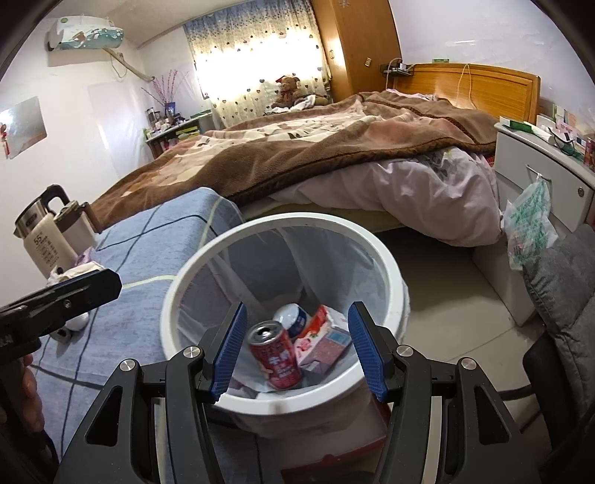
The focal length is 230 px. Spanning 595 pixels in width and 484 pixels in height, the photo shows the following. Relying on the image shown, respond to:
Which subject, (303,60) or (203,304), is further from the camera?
(303,60)

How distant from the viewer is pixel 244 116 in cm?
229.2

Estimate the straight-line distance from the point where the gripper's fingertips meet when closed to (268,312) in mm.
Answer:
242

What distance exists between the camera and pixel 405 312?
0.163m

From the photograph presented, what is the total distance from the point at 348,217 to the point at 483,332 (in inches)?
23.74

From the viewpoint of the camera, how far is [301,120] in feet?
4.619

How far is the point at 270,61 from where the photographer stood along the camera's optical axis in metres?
1.928

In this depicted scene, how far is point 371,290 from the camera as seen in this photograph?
0.760ft

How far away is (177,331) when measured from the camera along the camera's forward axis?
0.641 ft

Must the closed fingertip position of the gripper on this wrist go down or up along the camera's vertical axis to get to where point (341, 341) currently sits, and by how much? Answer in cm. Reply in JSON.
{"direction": "down", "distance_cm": 6.6}

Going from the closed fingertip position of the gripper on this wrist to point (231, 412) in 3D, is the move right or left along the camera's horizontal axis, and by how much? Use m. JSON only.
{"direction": "left", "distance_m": 0.047}

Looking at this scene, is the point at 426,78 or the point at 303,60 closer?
the point at 426,78

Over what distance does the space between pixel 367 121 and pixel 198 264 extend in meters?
0.812

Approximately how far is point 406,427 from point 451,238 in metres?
0.737

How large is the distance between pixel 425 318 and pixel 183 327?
2.345 feet

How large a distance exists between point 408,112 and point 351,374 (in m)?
1.157

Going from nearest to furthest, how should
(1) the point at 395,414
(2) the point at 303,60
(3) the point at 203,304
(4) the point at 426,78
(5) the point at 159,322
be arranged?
(1) the point at 395,414, (5) the point at 159,322, (3) the point at 203,304, (4) the point at 426,78, (2) the point at 303,60

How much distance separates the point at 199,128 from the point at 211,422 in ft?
8.393

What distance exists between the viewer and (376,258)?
0.735ft

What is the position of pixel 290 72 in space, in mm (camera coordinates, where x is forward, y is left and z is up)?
(2020, 66, 2019)

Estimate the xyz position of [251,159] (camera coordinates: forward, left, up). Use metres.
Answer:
(0.593, 0.122, 0.253)

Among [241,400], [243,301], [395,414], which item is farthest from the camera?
[243,301]

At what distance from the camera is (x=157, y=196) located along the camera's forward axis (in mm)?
612

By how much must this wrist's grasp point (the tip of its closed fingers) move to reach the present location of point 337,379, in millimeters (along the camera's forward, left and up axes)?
(4, -26, -48)

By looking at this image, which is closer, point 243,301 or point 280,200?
point 243,301

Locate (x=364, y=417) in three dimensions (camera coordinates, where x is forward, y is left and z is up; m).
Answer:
(0.292, -0.112, -0.275)

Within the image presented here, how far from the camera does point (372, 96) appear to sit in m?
1.320
